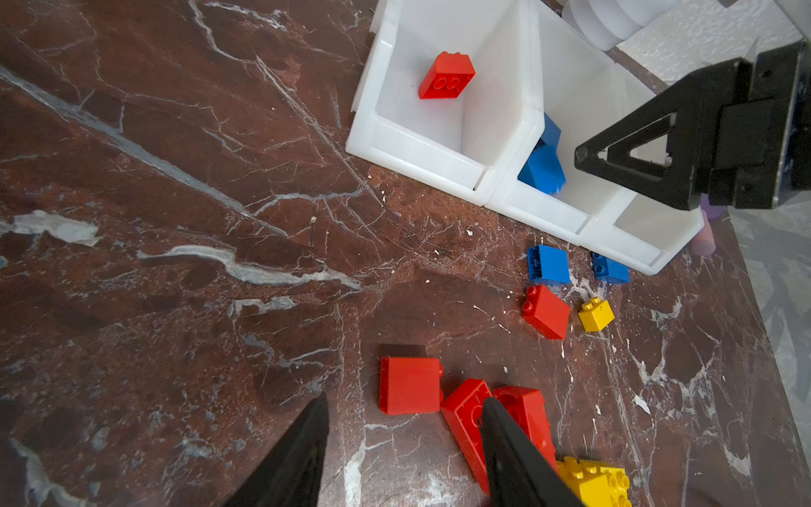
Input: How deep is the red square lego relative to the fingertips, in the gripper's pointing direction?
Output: Approximately 7.1 centimeters
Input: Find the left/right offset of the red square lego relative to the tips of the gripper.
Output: 0.4 centimeters right
